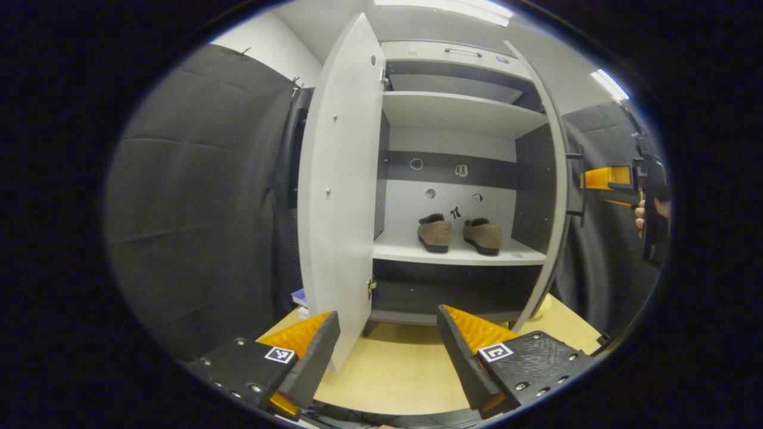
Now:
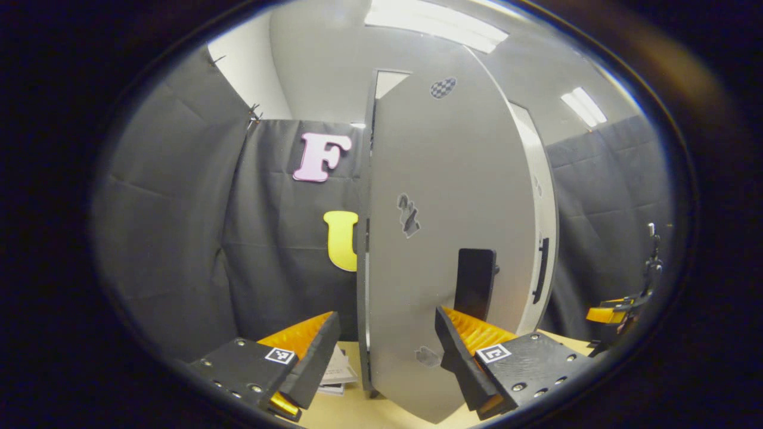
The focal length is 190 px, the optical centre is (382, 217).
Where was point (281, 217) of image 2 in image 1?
hidden
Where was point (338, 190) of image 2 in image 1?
hidden
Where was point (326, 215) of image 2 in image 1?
hidden
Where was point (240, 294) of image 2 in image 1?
[282, 227]
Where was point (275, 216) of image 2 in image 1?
hidden
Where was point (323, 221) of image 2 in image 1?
hidden
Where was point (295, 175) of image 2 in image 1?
hidden
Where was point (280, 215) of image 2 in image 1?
hidden
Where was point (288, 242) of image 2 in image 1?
hidden
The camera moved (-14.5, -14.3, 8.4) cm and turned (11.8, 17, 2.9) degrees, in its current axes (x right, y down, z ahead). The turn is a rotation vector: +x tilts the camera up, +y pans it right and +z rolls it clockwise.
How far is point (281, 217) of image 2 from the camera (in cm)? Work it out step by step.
Match in image 1: hidden, so can't triangulate
Depth by eye ~ 84.7 cm
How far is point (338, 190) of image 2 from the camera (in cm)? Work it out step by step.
Match in image 1: hidden, so can't triangulate
Depth by eye ~ 95.9 cm
